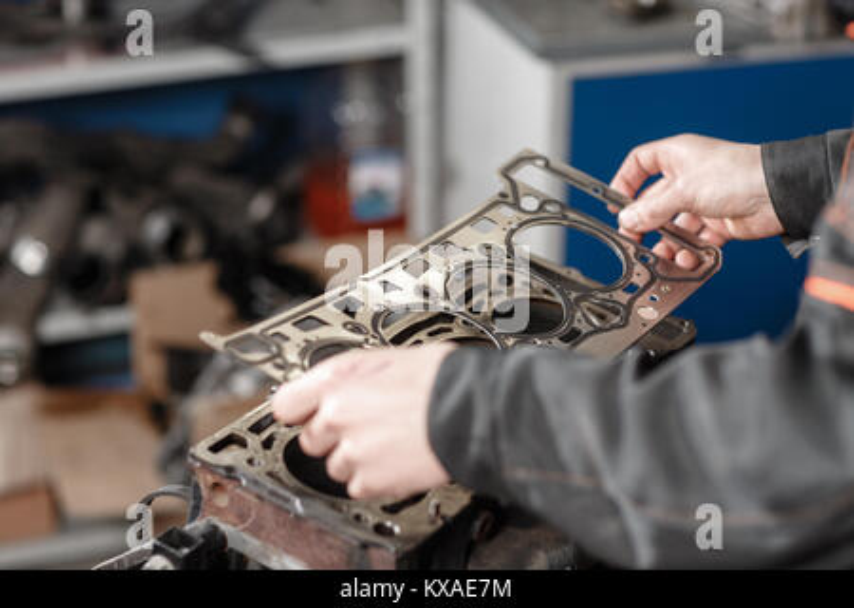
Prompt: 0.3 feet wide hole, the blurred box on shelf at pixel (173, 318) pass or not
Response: No

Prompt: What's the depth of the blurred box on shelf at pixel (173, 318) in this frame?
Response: About 7.5 feet

